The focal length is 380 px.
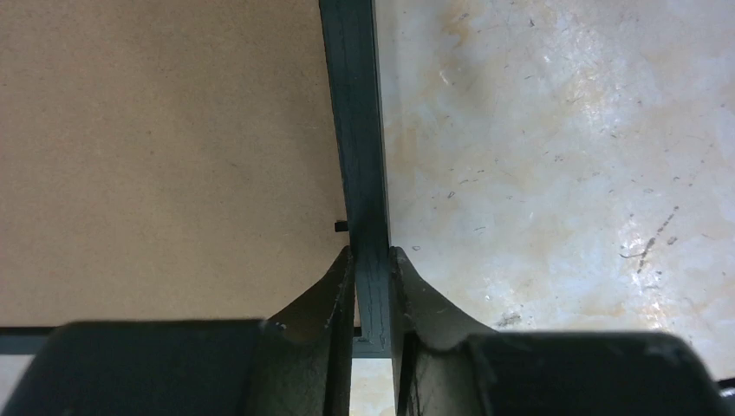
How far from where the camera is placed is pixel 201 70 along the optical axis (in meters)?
0.13

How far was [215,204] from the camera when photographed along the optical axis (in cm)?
15.1

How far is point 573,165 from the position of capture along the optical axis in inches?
5.45

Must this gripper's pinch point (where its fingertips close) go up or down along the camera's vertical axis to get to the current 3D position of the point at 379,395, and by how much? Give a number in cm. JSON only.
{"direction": "down", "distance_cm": 8.6}

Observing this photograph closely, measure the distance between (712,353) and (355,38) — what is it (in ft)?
0.70

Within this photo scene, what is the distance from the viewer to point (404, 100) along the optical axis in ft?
0.43

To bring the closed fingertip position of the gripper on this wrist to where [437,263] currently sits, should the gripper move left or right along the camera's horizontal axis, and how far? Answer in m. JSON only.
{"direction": "right", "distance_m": 0.028}

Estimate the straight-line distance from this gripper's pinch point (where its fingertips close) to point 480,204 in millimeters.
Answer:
47

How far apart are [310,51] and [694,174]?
5.70 inches

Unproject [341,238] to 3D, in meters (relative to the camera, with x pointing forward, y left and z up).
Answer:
(0.152, 0.013, -0.012)

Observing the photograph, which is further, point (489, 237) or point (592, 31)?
point (489, 237)

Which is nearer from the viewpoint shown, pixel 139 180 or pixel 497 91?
pixel 497 91

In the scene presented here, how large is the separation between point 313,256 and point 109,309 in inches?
4.36

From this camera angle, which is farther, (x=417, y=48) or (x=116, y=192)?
(x=116, y=192)

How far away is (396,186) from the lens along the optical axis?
0.15 meters

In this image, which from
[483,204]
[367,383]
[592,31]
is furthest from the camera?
[367,383]

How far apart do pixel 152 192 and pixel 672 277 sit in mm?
220

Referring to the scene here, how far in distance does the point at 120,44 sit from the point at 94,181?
2.30 inches

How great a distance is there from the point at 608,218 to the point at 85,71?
0.20m

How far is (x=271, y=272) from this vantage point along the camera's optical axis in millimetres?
163

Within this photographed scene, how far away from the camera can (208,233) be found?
15.7 centimetres

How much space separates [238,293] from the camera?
0.17 meters

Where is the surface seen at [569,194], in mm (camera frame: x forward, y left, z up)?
(144, -76, 5)

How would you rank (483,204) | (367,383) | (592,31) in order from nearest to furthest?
1. (592,31)
2. (483,204)
3. (367,383)

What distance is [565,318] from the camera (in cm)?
17.3

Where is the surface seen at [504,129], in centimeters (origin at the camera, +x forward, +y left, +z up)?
(13.5, -4.7, 2.8)

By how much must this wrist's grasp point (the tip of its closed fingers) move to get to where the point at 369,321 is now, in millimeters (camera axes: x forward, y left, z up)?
(17, 2, -31)
